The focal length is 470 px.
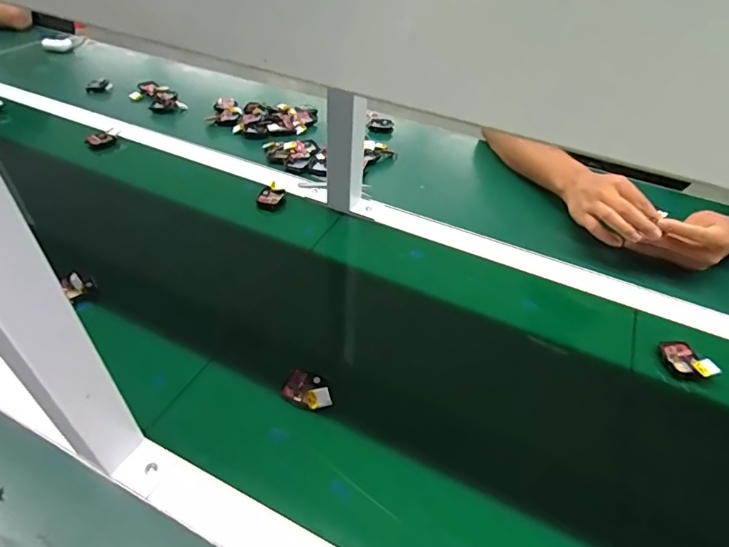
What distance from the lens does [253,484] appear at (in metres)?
0.42

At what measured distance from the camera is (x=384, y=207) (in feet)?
2.28

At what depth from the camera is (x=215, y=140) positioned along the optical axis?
0.84 metres

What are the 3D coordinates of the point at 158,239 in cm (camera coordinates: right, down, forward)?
(-36.7, -6.1, 83.7)

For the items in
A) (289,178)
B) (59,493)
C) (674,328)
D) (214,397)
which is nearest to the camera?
(59,493)

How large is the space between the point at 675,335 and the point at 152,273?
0.83 m

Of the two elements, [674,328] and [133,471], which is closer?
[133,471]

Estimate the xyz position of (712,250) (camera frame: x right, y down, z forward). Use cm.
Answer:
(43.3, -2.8, 58.3)

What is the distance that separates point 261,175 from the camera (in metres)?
0.74

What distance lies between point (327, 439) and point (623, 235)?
44.2 centimetres

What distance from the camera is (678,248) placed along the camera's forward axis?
0.59 meters

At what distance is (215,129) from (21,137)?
1.265 feet

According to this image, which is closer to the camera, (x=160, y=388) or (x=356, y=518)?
(x=356, y=518)

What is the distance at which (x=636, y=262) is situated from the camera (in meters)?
0.66

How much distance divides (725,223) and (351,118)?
1.600ft

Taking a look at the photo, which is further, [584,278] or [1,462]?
[584,278]

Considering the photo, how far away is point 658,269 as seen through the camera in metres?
0.66

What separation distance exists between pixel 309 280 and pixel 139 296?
0.35 meters

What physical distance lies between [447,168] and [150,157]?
51.9 centimetres

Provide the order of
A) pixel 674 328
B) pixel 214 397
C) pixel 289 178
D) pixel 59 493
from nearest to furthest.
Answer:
pixel 59 493, pixel 214 397, pixel 674 328, pixel 289 178

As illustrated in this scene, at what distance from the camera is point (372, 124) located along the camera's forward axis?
2.909 ft

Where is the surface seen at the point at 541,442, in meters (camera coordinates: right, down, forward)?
(0.223, 0.213, 0.592)

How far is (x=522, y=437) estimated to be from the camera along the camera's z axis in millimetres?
602
